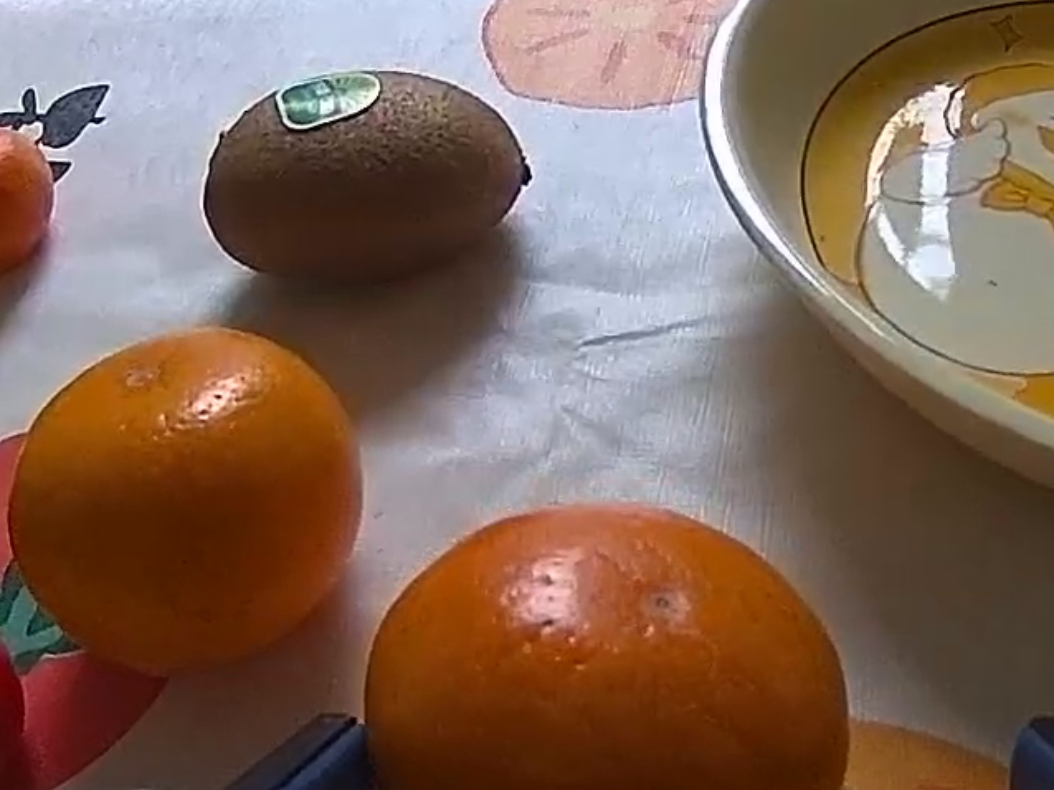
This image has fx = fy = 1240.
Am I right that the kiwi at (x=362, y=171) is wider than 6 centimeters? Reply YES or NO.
NO
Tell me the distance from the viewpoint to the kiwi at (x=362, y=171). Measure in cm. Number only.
22.9
